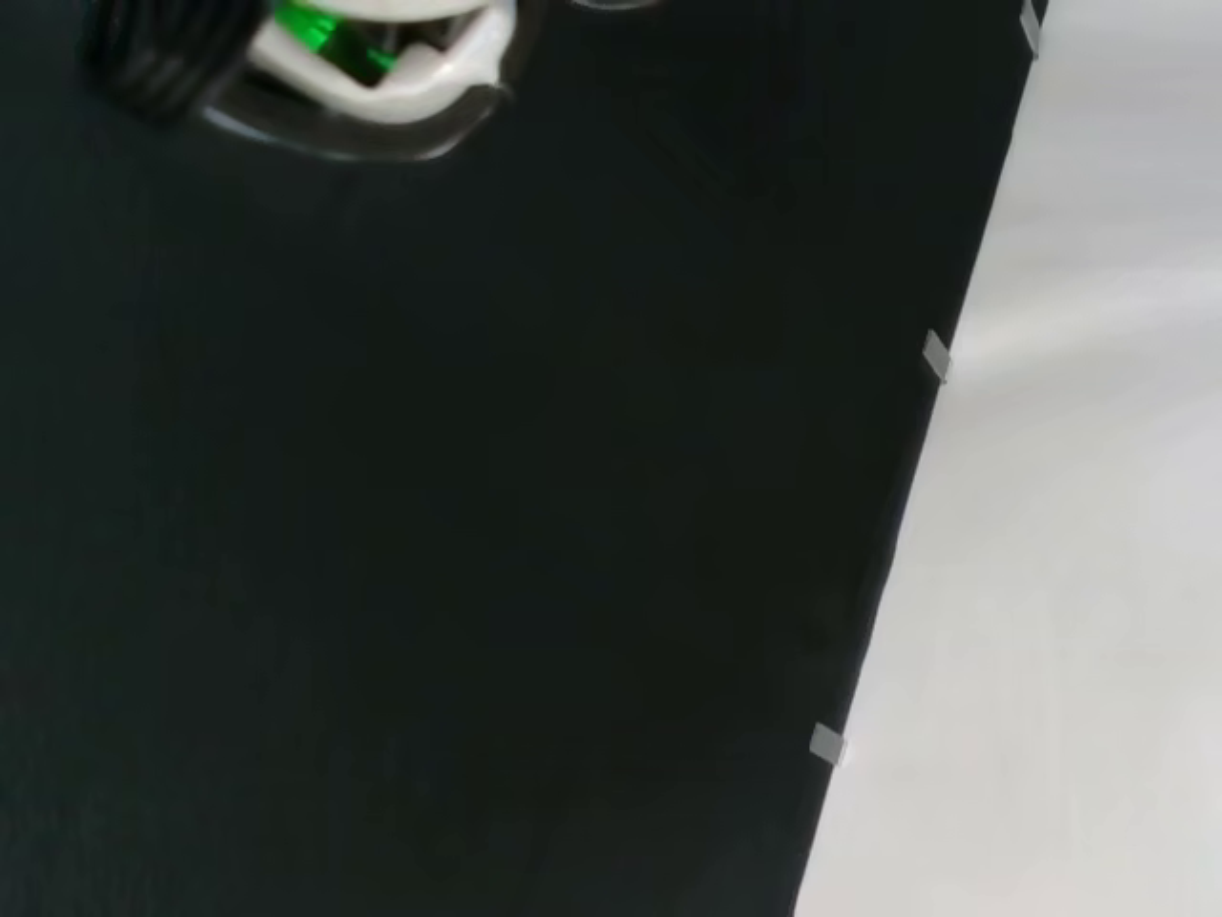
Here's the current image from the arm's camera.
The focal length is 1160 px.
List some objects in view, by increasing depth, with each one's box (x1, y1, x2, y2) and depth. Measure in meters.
1. gray tape piece: [810, 724, 846, 766], 0.733 m
2. gray tape piece: [924, 331, 951, 384], 0.798 m

